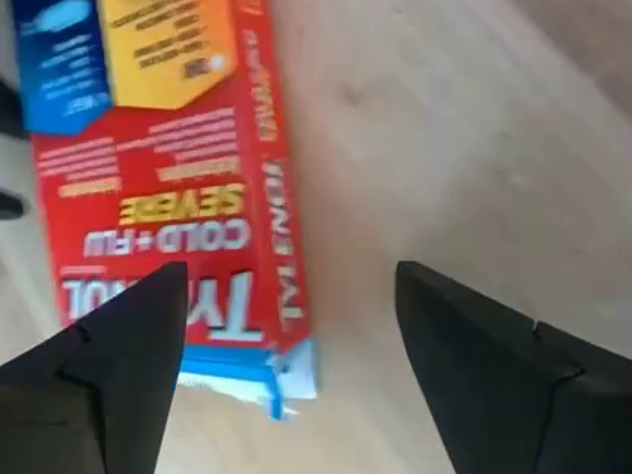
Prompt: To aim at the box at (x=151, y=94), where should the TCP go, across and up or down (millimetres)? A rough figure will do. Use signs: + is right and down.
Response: (-36, -40)

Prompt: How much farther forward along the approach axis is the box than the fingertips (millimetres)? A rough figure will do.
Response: 23

